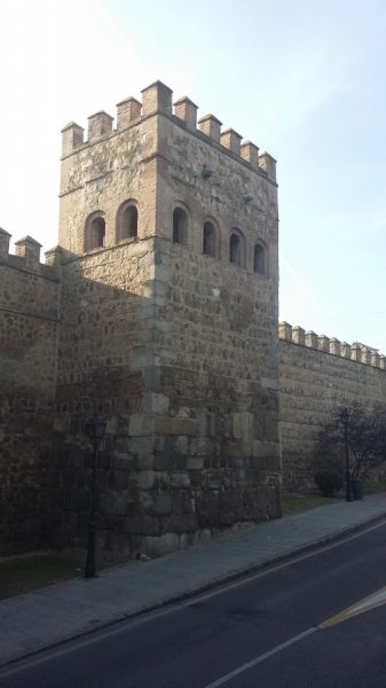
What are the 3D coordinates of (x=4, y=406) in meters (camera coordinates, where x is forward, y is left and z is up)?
(14.12, 4.34, -1.43)

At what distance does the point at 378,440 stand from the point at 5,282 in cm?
1632

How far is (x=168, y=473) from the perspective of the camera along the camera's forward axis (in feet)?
44.0

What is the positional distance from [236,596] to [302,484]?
1389 centimetres

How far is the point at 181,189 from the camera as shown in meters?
14.9

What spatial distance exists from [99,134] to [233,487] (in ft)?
31.8

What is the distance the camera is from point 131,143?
1501cm

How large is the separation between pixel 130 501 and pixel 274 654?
6492 mm

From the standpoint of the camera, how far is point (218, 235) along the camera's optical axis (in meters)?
16.1

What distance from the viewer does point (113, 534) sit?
13.3 metres

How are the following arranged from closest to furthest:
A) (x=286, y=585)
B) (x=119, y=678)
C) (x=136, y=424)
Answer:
1. (x=119, y=678)
2. (x=286, y=585)
3. (x=136, y=424)

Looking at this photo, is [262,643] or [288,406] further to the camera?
[288,406]

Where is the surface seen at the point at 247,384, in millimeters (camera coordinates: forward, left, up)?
(16469, -1471, -1088)

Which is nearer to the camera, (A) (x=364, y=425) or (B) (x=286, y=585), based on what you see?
(B) (x=286, y=585)

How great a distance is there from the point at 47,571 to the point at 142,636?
4939 millimetres

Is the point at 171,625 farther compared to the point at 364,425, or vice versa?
the point at 364,425

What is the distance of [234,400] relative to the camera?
15.9 m

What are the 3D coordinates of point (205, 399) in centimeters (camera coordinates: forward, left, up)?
(1490, -31, -134)

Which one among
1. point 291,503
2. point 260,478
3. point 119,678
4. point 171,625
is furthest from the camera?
point 291,503

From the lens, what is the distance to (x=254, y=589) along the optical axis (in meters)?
10.3

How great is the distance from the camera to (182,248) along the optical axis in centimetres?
1475

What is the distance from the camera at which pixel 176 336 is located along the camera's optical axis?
14242mm

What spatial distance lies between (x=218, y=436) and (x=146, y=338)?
3267 millimetres
